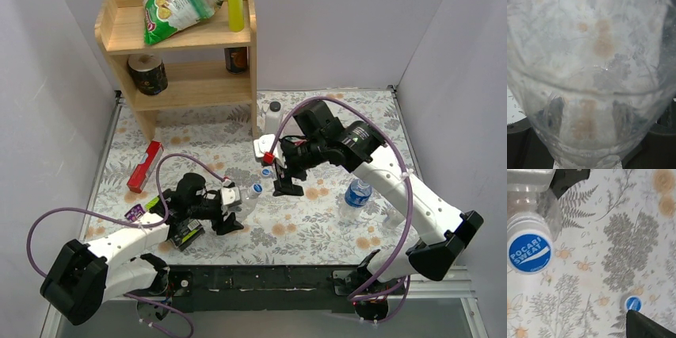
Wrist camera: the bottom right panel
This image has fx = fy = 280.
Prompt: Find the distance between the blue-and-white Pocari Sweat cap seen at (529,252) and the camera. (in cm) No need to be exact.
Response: I'd estimate 16 cm.

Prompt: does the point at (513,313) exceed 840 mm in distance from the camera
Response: No.

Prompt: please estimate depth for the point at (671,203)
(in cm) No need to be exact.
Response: Roughly 48 cm.

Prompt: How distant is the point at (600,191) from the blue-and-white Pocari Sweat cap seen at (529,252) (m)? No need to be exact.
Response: 0.30 m or so.

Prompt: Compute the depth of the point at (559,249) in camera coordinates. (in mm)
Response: The depth is 418 mm.

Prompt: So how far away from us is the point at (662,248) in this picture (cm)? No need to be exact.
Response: Its depth is about 47 cm.

